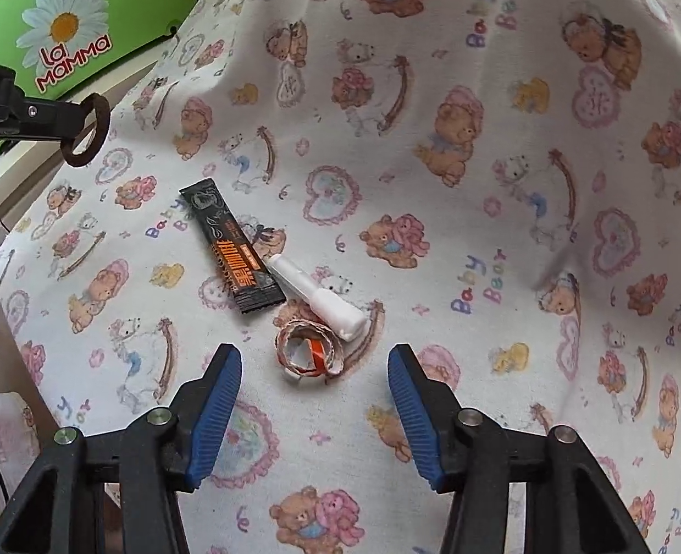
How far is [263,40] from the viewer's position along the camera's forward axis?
163 millimetres

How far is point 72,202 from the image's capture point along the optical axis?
0.186m

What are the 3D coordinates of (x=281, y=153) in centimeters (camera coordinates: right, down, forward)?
(-3.5, -7.4, 18.9)

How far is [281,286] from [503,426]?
11.4cm

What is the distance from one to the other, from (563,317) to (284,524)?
14.5 centimetres

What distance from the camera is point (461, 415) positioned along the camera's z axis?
0.255ft

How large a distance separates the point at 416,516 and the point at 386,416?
4.3 cm

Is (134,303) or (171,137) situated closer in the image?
(134,303)

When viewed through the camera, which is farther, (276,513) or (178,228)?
(178,228)

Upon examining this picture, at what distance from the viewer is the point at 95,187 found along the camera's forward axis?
19.2 centimetres

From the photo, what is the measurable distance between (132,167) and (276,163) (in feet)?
0.367

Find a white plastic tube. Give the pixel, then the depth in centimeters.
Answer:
[317, 302], 14.1 centimeters

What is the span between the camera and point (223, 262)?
5.88 inches

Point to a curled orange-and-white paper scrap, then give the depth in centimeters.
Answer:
[309, 354], 13.5 centimeters

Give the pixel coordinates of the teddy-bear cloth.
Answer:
(480, 158)

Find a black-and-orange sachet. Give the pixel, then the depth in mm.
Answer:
(231,248), 156 mm

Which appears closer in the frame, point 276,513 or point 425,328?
point 276,513

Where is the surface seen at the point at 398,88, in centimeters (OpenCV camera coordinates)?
(3.0, -9.2, 14.6)

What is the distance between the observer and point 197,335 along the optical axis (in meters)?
0.139

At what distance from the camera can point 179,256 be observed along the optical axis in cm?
16.2

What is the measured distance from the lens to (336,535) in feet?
0.317
